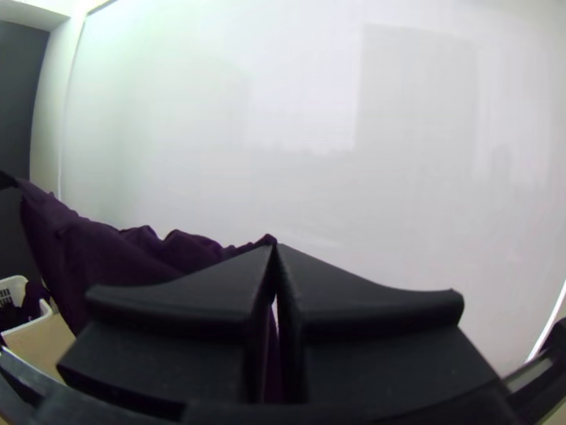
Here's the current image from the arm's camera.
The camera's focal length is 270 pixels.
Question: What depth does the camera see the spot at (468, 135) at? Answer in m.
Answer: 0.454

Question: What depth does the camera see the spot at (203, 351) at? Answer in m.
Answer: 0.038

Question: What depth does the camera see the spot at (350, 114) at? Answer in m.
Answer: 0.527

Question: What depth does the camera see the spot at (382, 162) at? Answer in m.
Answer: 0.525

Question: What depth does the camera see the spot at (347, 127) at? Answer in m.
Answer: 0.535

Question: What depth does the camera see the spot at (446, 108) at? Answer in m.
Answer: 0.459

